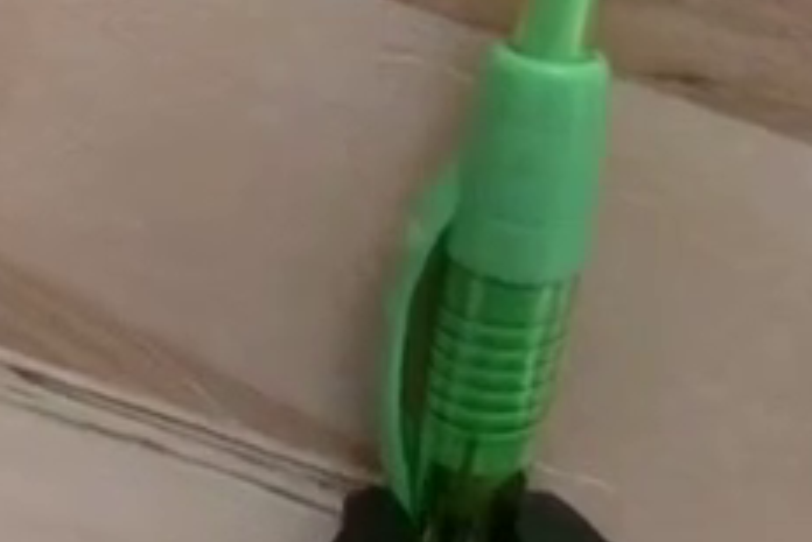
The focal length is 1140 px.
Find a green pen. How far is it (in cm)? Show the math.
Pixel: (502, 218)
Endpoints: (389, 362), (549, 398)
Apparent size = sqrt((549 - 389)^2 + (398 - 362)^2) = 164 px
Actual size ≈ 1.2 cm
Distance from the camera = focal length * actual size / apparent size = 1140 * 1.2 / 164 = 8.3 cm
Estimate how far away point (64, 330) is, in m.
0.090
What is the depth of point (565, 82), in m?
0.076
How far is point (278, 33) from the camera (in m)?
0.079
